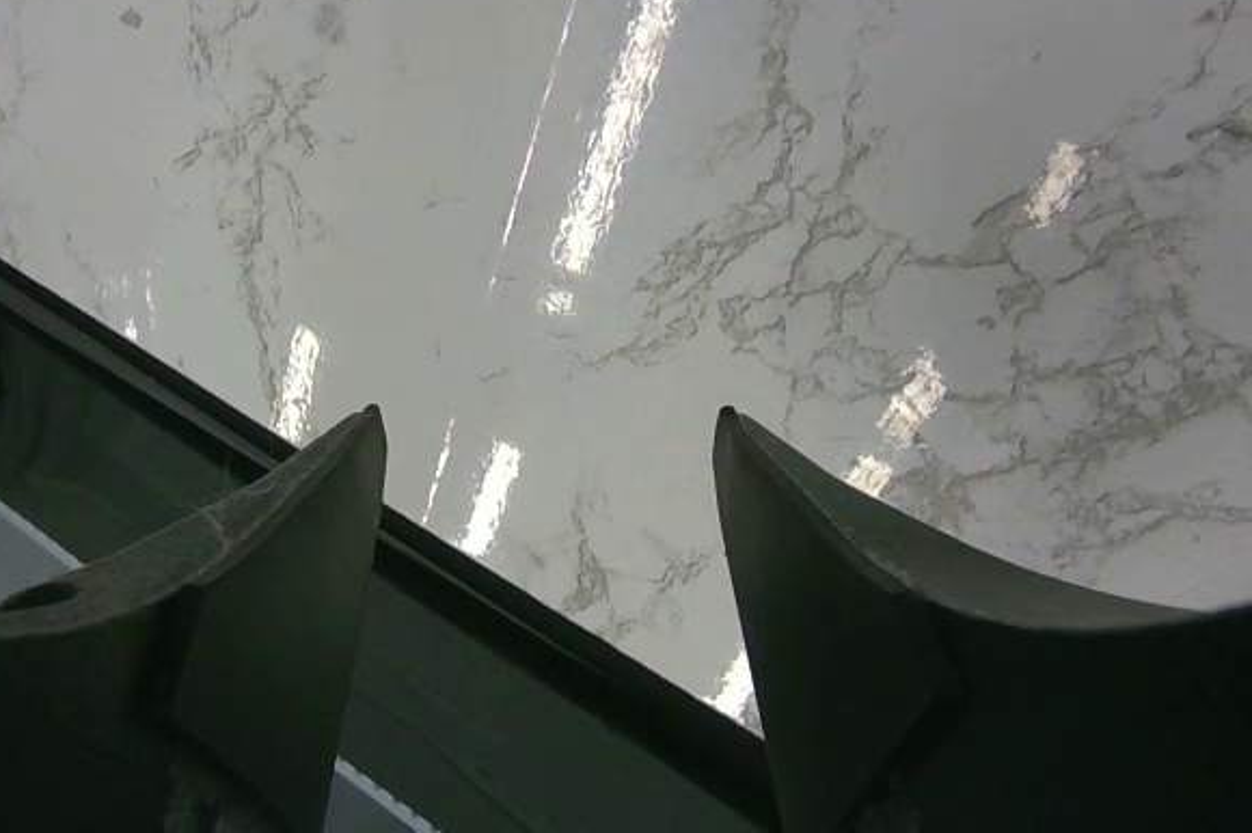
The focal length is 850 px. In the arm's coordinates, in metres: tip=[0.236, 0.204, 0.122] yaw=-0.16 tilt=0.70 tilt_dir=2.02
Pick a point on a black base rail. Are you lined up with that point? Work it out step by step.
Black base rail: at (519, 639)
Where the gripper would land if it went straight down: (716, 283)
Offset right in the picture ≈ -0.072 m
Offset up in the picture ≈ -0.154 m
Picture right, in the arm's axes = (cos(yaw), sin(yaw)) = (cos(-0.16), sin(-0.16)) = (0.987, -0.159)
Picture up, in the arm's axes = (-sin(yaw), cos(yaw)) = (0.159, 0.987)
Move = offset right × picture right + offset up × picture up = -0.072 × (0.987, -0.159) + (-0.154) × (0.159, 0.987) = (-0.096, -0.141) m
Target = tip + move = (0.236, 0.204) + (-0.096, -0.141) = (0.140, 0.063) m
Distance to move = √((-0.096)² + (-0.141)²) = 0.171 m
Lined up (within 0.02 m)? 0.171 ≥ 0.02, so no
